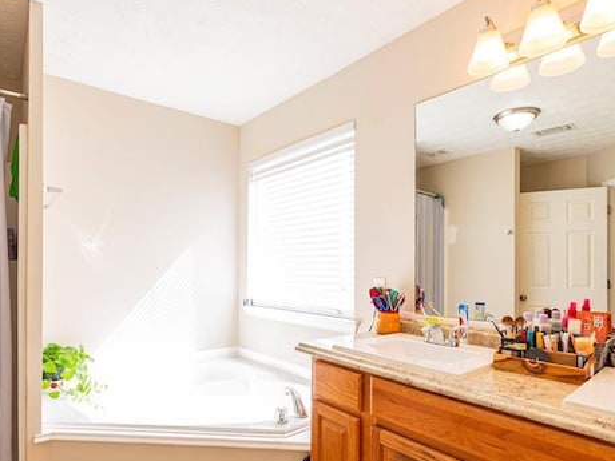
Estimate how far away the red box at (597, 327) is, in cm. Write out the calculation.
Edges: (581, 328), (612, 328)
Real size ~ 10.6 cm
Size in the image = 612 - 581 = 31 px
Focal length ~ 390 px
Depth = focal length * real size / size in the image = 390 * 10.6 / 31 = 133.4 cm
